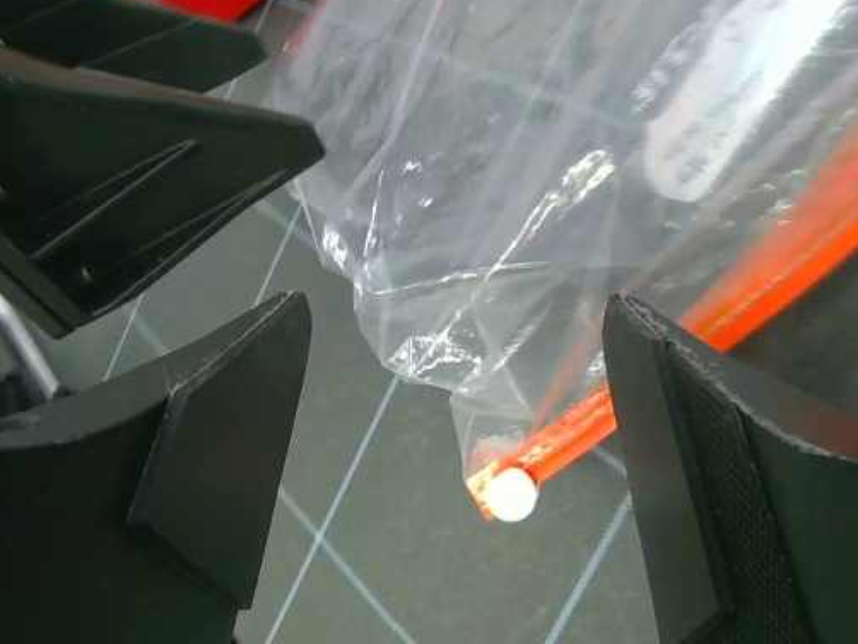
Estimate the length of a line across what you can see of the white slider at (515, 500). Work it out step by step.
Physical size ≈ 1.5 cm
Opposite edges: (493, 478), (528, 513)
Size in the image = √((528 − 493)² + (513 − 478)²) = 49 px
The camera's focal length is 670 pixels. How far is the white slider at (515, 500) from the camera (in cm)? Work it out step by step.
Distance from the camera = focal length × physical size / size in the image = 670 × 1.5 / 49 = 20.5 cm
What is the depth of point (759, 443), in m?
0.08
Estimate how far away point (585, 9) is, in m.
0.27
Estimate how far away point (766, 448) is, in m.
0.07
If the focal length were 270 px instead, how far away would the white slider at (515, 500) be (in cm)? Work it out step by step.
Distance from the camera = focal length × physical size / size in the image = 270 × 1.5 / 49 = 8.3 cm
